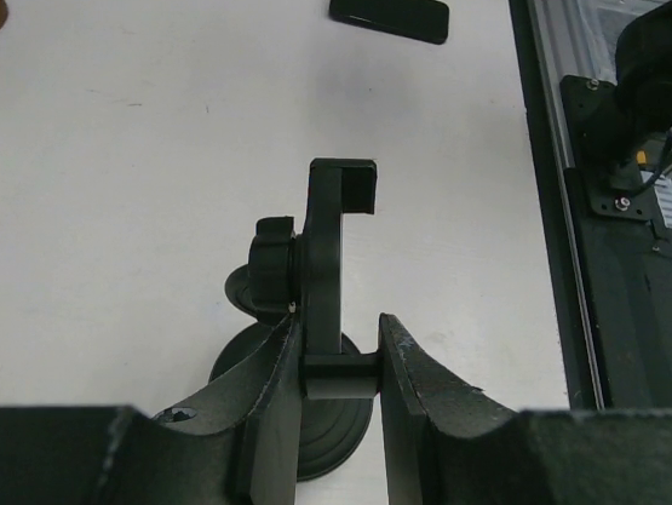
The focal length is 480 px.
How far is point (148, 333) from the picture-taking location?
371 millimetres

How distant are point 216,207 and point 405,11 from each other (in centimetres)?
35.3

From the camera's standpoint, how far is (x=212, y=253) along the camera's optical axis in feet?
1.34

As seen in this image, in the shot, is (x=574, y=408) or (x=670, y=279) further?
(x=670, y=279)

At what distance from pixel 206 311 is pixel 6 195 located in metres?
0.20

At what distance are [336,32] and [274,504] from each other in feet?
1.85

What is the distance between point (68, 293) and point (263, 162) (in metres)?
0.20

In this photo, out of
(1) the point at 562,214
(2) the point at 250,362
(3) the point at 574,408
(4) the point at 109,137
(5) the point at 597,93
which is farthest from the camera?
(5) the point at 597,93

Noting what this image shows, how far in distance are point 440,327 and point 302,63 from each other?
1.062 feet

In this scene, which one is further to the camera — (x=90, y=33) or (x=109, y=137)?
(x=90, y=33)

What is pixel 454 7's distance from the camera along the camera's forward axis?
2.013ft

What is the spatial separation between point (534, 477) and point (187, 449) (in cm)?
3.1

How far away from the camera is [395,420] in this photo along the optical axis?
0.308 feet

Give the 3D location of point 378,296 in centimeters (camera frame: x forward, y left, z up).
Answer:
(41.4, -3.7, -3.8)

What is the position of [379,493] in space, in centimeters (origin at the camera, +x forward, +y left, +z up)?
(34.1, -3.2, -17.7)

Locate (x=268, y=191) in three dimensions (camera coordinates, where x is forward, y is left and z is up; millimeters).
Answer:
(446, 63, 56)

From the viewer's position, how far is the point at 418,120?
51.5 centimetres

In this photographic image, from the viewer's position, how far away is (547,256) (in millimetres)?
462

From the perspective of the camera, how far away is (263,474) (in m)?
0.07

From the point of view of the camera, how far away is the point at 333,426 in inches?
13.74

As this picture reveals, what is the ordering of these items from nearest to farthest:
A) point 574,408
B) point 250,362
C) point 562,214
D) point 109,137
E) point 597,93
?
point 250,362 < point 574,408 < point 109,137 < point 562,214 < point 597,93

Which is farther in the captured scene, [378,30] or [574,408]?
[378,30]

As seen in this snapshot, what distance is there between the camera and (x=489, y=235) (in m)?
0.46
